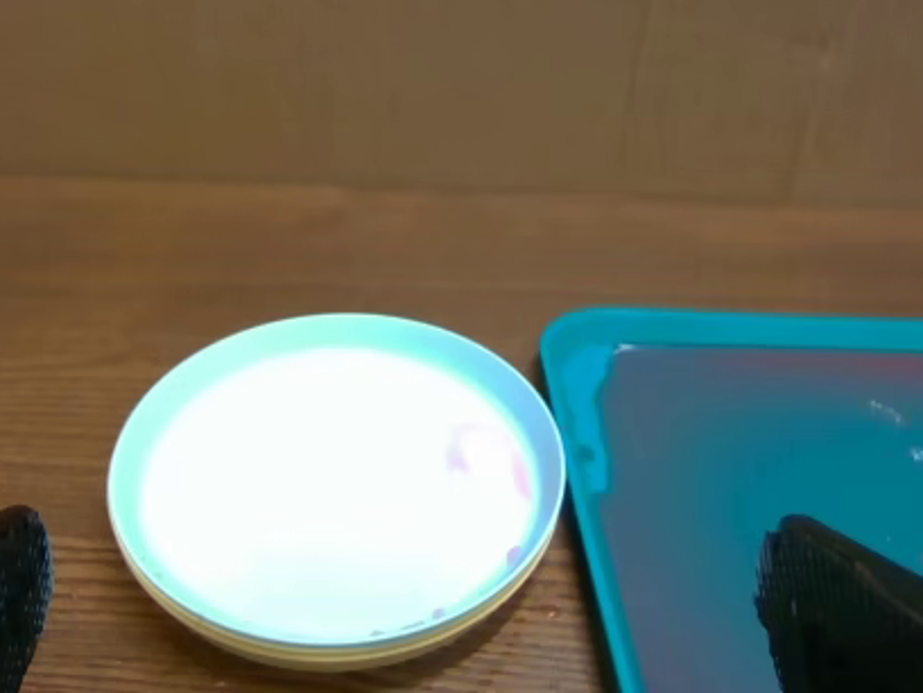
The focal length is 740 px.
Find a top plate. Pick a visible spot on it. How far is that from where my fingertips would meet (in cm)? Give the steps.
Where the fingertips would meet: at (401, 548), depth ≈ 9.5 cm
Top plate: at (338, 474), depth ≈ 32.7 cm
Ahead = object depth - fingertip depth = 32.7 - 9.5 = 23.2 cm
Right of the fingertips ≈ -3.1 cm
Down from the fingertips ≈ 4.9 cm
Straight-line distance = √(ahead² + right² + down²) = √(23.2² + (-3.1)² + 4.9²) = 23.9 cm
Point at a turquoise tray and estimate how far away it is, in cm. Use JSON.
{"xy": [919, 431], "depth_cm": 36.5}
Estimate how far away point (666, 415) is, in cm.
37.2
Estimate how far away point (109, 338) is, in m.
0.42
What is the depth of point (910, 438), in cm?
36.1
